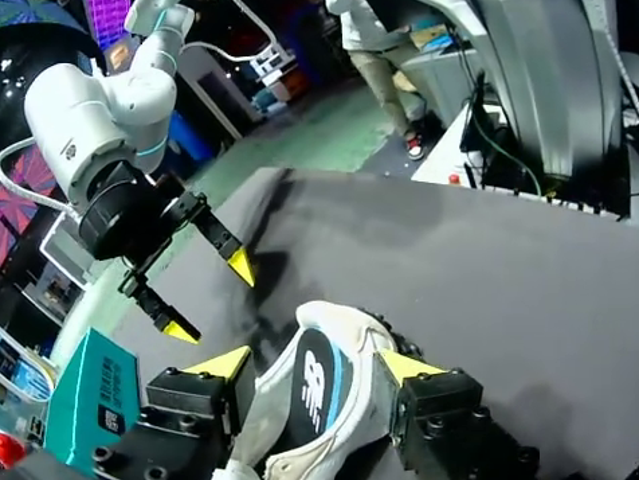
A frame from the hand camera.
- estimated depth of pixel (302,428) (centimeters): 18
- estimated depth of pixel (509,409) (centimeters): 15
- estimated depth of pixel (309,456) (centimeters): 14
